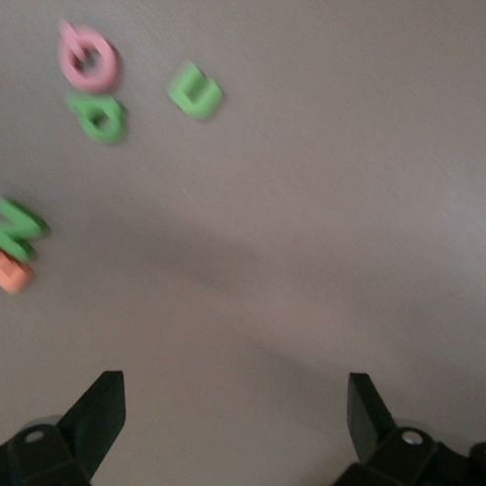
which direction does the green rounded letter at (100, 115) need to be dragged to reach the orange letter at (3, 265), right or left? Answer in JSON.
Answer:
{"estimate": "left"}
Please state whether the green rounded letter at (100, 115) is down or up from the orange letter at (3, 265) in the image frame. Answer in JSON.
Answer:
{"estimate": "up"}
